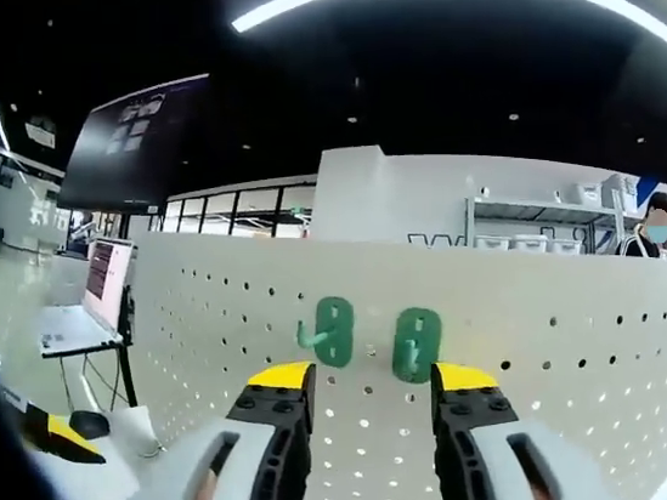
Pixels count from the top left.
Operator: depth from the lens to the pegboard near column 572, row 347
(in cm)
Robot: ~8.8 centimeters
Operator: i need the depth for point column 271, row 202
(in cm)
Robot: ~398.6 centimeters
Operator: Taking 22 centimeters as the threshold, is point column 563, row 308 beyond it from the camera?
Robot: no
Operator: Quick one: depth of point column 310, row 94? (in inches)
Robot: ~90.8 inches
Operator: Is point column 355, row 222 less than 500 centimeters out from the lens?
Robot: yes
